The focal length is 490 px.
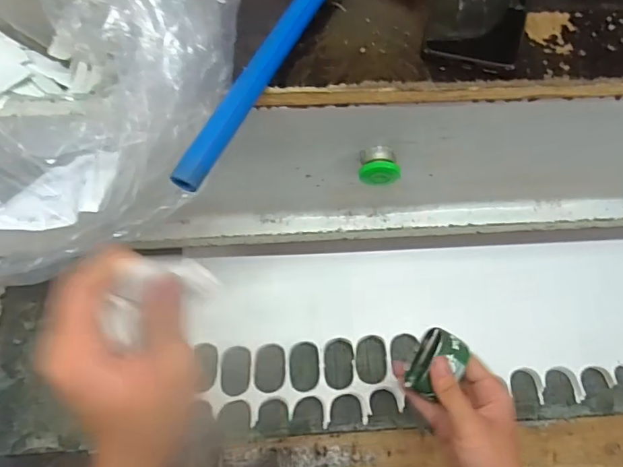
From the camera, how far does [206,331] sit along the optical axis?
62.1 cm

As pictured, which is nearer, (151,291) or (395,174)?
(151,291)

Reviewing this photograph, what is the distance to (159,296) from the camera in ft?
0.936

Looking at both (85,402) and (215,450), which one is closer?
(85,402)

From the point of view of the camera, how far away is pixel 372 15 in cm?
40.6

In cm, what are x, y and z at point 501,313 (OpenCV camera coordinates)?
(23.7, 10.0, 58.7)

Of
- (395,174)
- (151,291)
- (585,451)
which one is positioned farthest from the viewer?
(585,451)

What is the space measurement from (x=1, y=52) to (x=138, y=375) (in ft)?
1.225

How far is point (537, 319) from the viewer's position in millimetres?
572

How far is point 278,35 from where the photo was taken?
37.2 cm

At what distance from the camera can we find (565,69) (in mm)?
356

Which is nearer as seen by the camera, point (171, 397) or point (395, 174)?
point (171, 397)

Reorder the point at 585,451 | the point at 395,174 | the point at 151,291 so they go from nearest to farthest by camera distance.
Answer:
the point at 151,291 < the point at 395,174 < the point at 585,451

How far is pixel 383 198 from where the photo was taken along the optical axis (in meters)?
0.559

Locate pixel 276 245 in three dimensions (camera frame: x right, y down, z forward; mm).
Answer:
(-38, 13, 587)

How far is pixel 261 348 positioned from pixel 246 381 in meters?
0.040

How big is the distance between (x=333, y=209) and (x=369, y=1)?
235 mm

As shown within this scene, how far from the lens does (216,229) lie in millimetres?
575

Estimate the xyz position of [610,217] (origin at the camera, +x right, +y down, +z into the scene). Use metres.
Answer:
(0.352, -0.019, 0.533)

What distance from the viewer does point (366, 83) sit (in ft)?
1.212

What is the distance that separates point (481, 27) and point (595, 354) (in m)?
0.407

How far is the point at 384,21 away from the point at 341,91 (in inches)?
3.24

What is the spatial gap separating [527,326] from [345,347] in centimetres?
22.4
